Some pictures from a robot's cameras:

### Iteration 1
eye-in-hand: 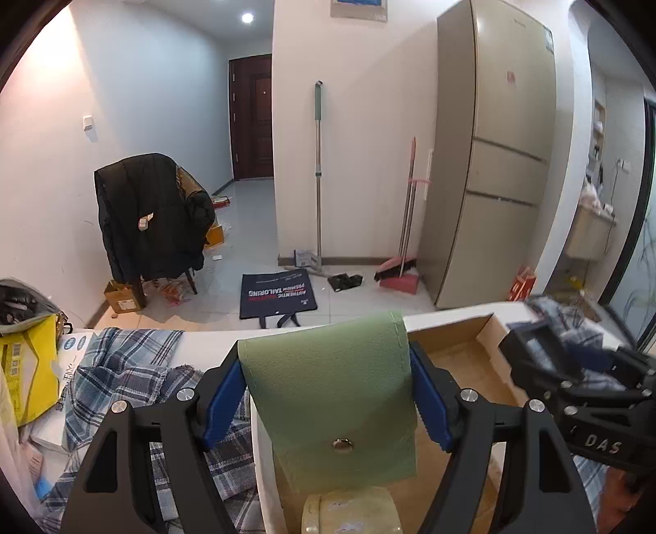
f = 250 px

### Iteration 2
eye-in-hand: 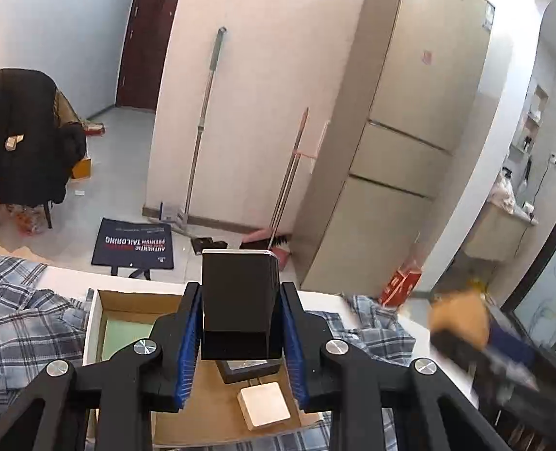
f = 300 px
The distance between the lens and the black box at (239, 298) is 101 mm.
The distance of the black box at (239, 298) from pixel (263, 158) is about 1599 mm.
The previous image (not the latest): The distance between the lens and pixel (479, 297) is 1289 mm.
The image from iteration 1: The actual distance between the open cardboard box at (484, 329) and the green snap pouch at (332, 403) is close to 215 mm.
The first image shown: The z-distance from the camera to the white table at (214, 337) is 260 mm.
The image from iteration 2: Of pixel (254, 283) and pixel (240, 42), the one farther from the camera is pixel (240, 42).
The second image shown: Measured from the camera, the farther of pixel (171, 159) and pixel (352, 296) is pixel (171, 159).
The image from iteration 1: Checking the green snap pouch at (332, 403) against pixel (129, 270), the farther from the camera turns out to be pixel (129, 270).
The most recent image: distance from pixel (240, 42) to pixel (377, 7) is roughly 716 mm
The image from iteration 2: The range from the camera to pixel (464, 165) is 1418 mm.
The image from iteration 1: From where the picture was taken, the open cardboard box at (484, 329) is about 230 mm away.
